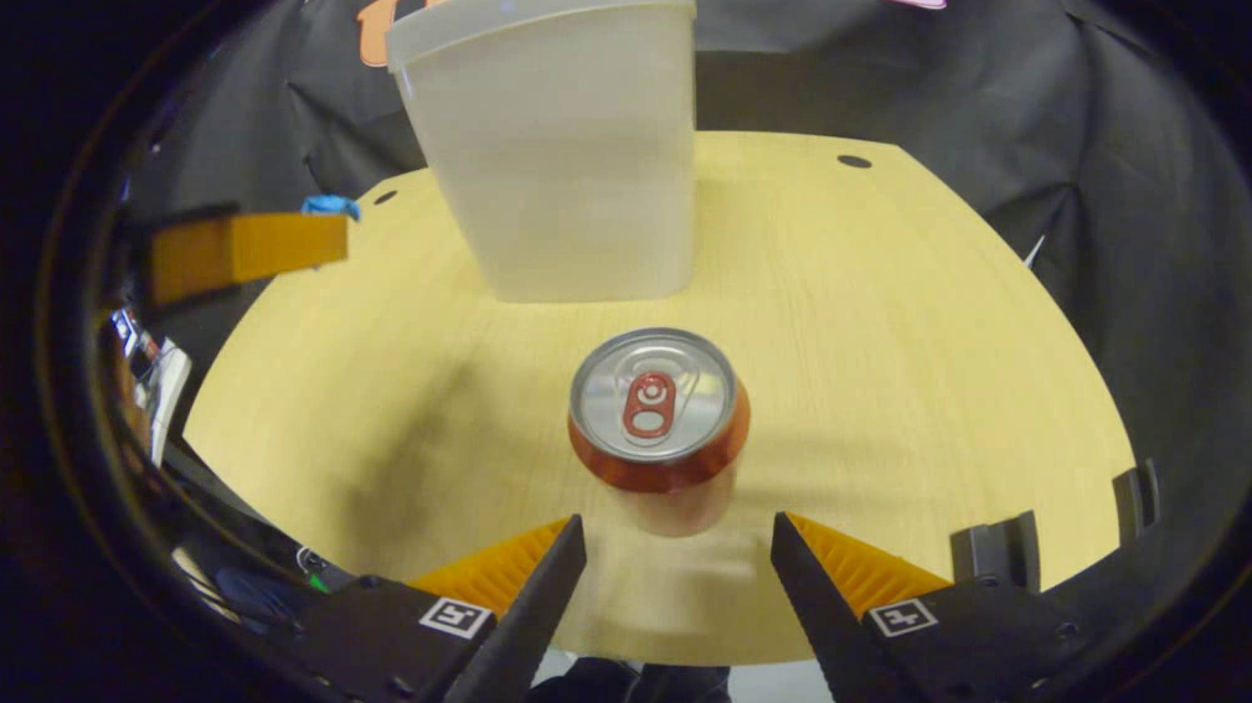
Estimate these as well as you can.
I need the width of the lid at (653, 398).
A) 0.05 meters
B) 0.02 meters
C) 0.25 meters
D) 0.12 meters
A) 0.05 meters
